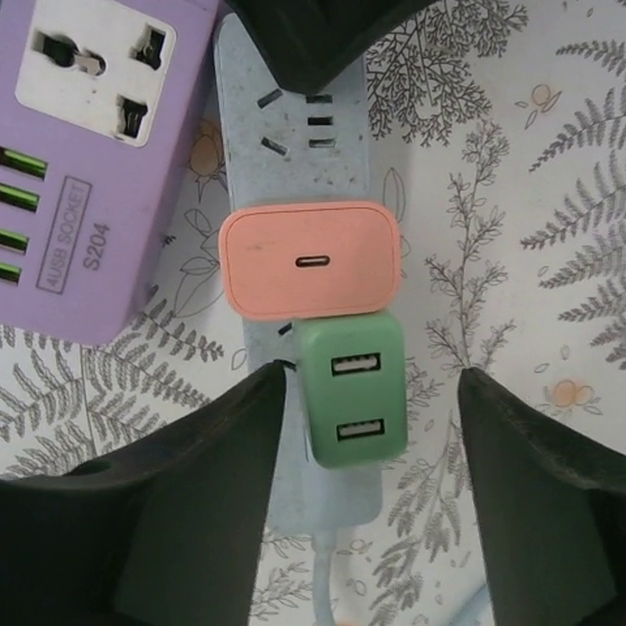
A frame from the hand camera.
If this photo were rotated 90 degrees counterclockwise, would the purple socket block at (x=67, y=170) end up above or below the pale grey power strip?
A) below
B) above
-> A
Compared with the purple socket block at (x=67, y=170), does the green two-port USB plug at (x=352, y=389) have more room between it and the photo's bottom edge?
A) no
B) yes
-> A
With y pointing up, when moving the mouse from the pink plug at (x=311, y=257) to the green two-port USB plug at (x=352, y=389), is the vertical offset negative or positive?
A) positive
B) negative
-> B
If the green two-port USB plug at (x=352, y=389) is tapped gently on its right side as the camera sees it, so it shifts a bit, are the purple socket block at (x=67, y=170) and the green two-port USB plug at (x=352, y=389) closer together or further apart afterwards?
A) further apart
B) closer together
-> B
